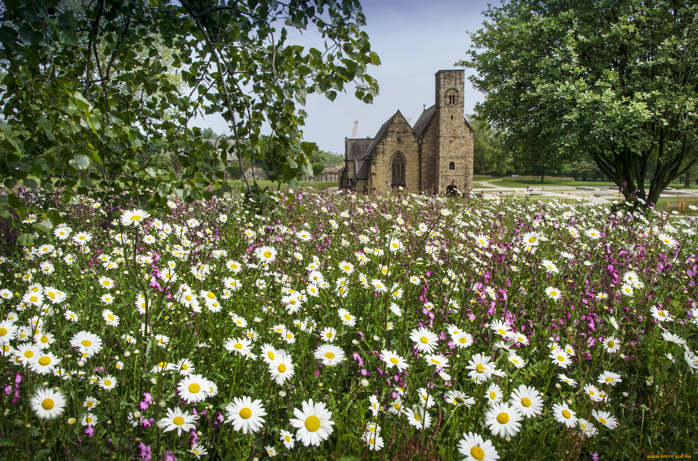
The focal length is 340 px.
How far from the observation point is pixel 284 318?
2299mm

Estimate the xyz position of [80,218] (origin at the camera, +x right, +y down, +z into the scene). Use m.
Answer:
(-3.79, -0.17, 4.74)

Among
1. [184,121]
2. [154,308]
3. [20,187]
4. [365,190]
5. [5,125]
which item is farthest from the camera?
[365,190]

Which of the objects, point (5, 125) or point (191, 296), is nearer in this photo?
point (5, 125)

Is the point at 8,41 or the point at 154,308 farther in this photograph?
the point at 154,308

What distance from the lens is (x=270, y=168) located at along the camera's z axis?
2.67 m

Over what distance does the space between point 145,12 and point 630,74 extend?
17.8 metres

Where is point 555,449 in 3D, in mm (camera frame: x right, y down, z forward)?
(1100, 1166, 1794)

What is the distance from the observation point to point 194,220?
4.53m

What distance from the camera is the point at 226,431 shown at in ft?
5.73

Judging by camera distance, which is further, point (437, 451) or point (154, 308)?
point (154, 308)

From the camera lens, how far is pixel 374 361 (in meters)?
2.23

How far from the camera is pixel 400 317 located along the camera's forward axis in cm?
281

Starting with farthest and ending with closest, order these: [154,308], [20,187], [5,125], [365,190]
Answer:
[365,190]
[20,187]
[154,308]
[5,125]

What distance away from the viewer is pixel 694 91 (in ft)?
48.6

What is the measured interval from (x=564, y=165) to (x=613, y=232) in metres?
14.1

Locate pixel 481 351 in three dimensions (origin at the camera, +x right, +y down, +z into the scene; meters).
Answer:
(0.97, 0.88, 2.46)

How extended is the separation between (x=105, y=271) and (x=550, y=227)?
5.19m

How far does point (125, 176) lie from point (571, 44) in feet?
55.6

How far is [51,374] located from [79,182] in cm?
115

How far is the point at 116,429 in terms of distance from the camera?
1618 mm

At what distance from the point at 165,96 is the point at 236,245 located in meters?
1.85

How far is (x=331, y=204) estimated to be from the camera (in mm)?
7320
